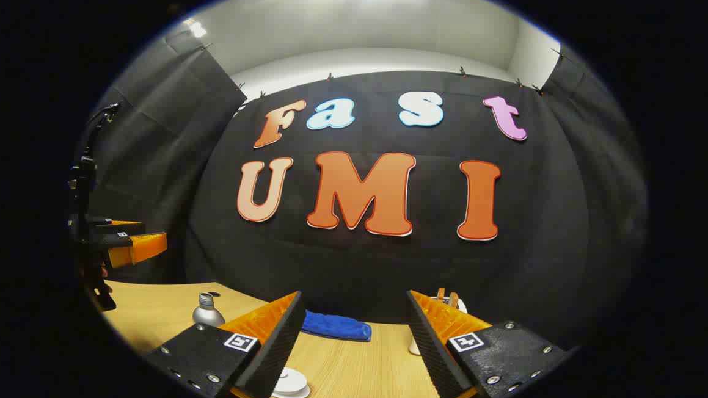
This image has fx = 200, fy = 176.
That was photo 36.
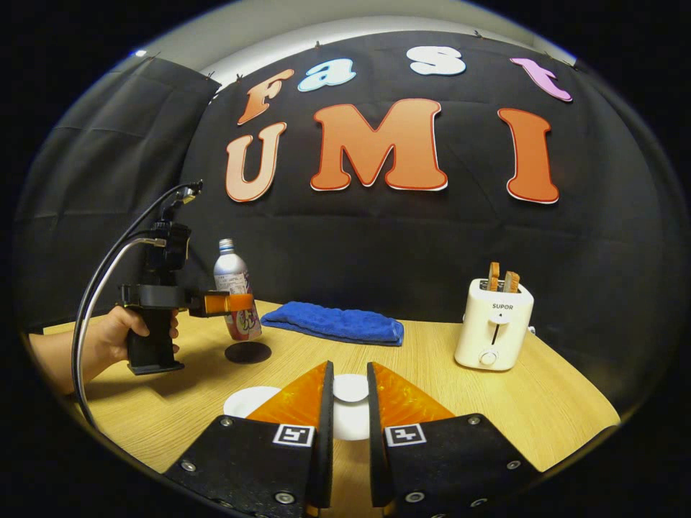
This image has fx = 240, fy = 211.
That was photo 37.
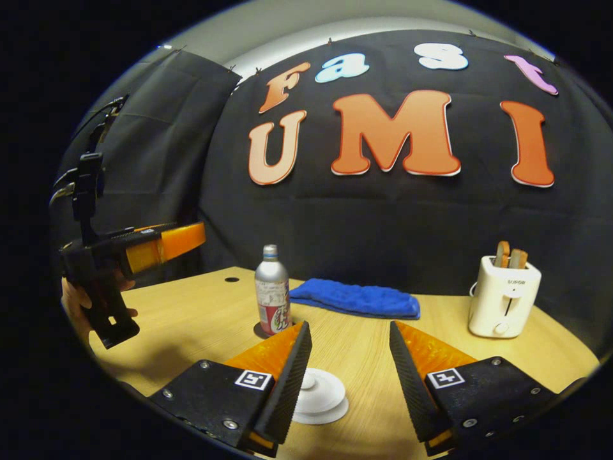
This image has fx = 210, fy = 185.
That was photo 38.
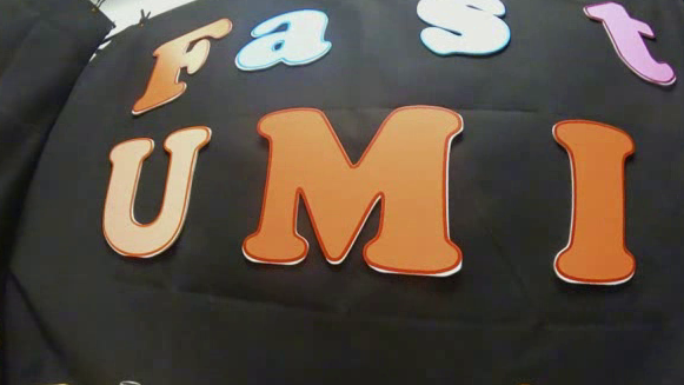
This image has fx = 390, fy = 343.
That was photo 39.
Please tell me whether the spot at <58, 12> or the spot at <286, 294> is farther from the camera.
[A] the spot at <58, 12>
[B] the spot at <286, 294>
A

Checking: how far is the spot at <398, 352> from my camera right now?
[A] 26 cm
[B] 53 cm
B

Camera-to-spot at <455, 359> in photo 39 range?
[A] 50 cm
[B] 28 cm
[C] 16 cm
A

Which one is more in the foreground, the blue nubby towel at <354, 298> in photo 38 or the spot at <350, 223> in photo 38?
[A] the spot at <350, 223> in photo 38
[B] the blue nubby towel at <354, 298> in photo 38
B

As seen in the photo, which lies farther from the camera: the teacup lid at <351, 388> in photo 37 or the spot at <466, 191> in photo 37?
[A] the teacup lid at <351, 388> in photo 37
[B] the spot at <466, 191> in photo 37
B

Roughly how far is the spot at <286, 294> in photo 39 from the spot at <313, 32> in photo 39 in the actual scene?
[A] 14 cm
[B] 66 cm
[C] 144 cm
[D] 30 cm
B

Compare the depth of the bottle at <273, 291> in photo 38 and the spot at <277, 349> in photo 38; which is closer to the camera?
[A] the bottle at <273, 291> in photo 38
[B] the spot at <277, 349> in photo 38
B

